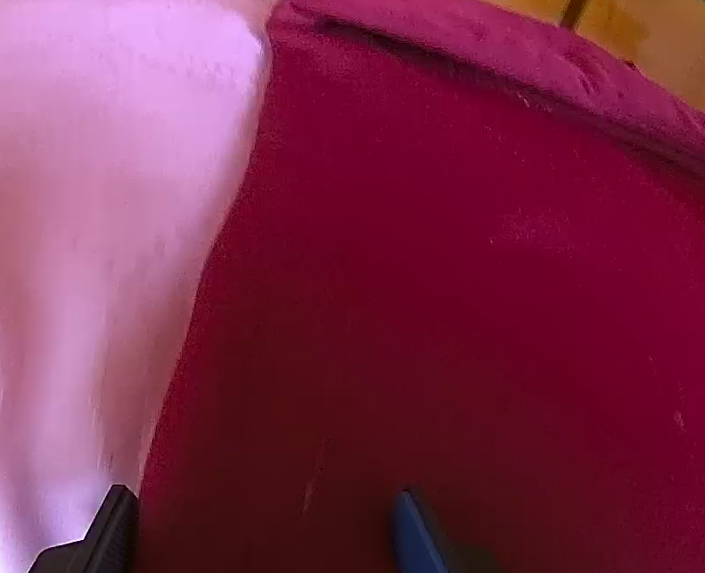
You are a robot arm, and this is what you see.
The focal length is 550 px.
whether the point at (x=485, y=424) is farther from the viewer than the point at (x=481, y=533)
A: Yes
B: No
A: Yes

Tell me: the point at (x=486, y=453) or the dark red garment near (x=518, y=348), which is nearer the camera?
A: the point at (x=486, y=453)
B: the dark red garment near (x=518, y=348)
A: the point at (x=486, y=453)

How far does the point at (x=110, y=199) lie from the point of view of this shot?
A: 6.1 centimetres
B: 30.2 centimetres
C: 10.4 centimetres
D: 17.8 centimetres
D: 17.8 centimetres

